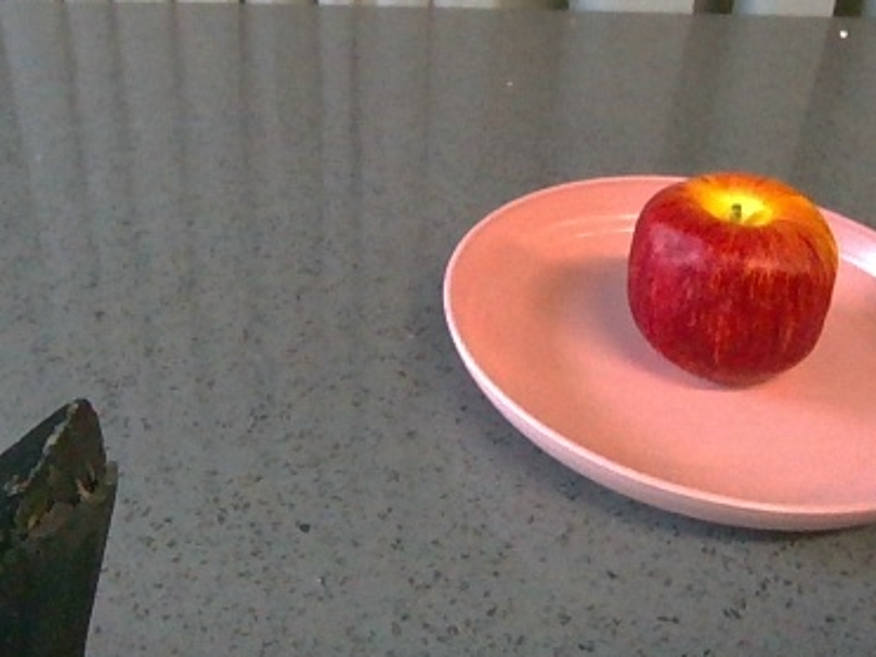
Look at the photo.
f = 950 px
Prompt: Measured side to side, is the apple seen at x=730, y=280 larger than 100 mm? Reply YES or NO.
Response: NO

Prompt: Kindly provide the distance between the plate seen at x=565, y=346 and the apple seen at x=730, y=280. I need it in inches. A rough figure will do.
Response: 3

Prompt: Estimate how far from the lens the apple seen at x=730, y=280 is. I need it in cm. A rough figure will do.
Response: 30

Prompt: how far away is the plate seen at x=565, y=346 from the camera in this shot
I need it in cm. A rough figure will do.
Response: 36

